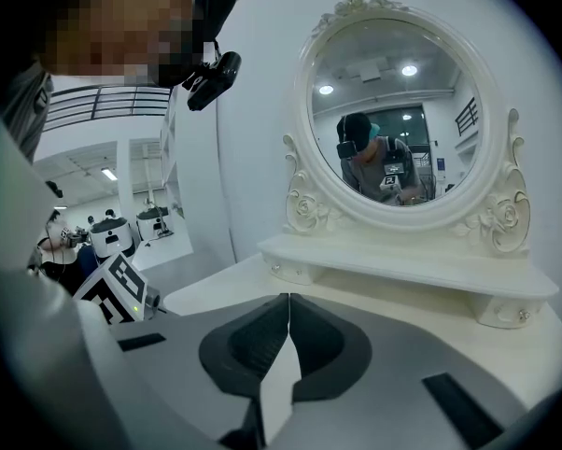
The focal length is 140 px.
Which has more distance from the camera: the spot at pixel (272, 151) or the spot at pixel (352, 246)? The spot at pixel (272, 151).
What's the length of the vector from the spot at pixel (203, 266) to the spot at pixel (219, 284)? 46.8 centimeters.
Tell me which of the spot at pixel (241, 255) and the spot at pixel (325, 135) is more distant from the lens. The spot at pixel (241, 255).
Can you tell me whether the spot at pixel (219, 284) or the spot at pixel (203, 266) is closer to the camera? The spot at pixel (219, 284).
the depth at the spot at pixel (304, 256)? 30.9 centimeters.
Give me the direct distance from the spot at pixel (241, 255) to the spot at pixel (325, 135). 76.4 centimeters.
